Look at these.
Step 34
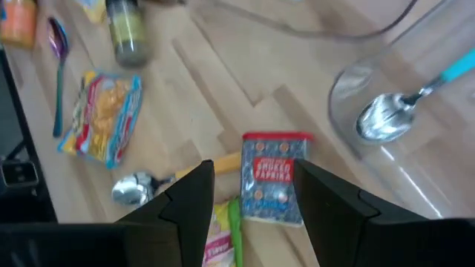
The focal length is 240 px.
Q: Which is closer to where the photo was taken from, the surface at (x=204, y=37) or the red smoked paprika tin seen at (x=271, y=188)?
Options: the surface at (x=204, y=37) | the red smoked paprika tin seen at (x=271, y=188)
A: the red smoked paprika tin seen at (x=271, y=188)
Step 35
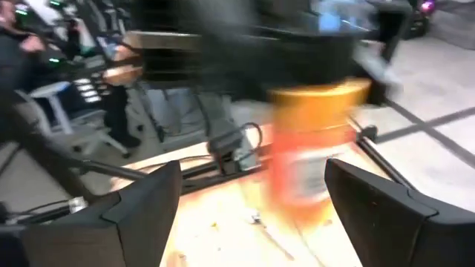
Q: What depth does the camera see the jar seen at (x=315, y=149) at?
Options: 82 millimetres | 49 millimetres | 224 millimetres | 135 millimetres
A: 135 millimetres
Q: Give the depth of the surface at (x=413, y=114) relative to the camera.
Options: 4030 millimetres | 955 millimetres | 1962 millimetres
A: 1962 millimetres
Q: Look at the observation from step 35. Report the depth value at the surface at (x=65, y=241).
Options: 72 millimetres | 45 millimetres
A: 45 millimetres
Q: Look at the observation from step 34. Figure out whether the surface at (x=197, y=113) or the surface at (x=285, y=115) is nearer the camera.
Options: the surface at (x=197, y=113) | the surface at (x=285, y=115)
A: the surface at (x=285, y=115)
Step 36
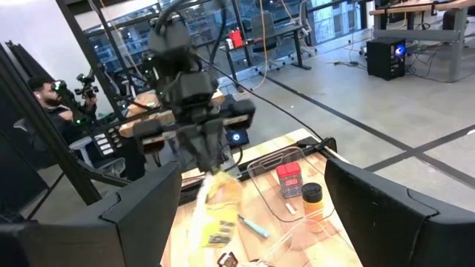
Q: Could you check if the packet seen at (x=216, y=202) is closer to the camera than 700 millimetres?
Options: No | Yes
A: Yes
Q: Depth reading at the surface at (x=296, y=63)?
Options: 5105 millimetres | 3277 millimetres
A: 5105 millimetres
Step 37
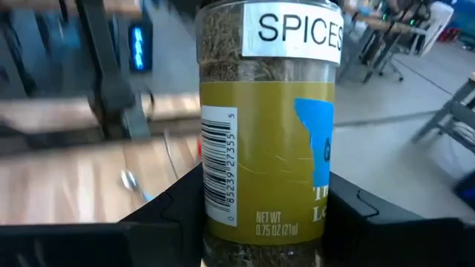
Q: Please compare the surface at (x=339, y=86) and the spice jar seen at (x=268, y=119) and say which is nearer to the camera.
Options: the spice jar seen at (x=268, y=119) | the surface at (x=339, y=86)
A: the spice jar seen at (x=268, y=119)
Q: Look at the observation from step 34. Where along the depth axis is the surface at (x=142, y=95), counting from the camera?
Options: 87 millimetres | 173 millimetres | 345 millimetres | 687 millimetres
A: 345 millimetres
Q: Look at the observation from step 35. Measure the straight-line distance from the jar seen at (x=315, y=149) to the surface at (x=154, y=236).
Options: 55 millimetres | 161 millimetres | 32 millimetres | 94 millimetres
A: 94 millimetres
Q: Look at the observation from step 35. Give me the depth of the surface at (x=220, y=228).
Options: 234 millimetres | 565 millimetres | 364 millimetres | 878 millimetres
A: 565 millimetres
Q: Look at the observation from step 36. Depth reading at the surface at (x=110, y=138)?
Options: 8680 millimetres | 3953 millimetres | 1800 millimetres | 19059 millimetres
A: 1800 millimetres
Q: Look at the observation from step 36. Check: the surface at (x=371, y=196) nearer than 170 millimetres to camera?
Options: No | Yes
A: Yes
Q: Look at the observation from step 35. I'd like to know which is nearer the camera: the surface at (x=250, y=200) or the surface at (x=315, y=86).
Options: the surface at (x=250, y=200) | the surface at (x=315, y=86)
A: the surface at (x=315, y=86)
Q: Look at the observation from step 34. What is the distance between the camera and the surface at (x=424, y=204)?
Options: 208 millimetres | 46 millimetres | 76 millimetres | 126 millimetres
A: 208 millimetres
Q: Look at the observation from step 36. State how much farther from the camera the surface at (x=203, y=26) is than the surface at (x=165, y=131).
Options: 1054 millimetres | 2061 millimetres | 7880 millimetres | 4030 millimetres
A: 4030 millimetres
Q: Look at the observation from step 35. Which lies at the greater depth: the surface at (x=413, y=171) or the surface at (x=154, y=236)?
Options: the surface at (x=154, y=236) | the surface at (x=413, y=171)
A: the surface at (x=413, y=171)
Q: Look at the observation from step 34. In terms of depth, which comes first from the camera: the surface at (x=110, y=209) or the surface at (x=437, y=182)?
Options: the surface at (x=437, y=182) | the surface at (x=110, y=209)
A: the surface at (x=437, y=182)
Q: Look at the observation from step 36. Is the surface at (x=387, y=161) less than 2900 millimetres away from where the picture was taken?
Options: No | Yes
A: Yes
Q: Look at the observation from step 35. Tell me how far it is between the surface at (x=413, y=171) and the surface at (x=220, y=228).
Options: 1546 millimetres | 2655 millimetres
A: 1546 millimetres
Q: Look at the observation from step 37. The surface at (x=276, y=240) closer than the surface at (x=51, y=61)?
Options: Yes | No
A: Yes
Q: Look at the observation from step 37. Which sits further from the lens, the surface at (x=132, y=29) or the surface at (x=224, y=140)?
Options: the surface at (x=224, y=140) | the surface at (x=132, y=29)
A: the surface at (x=132, y=29)
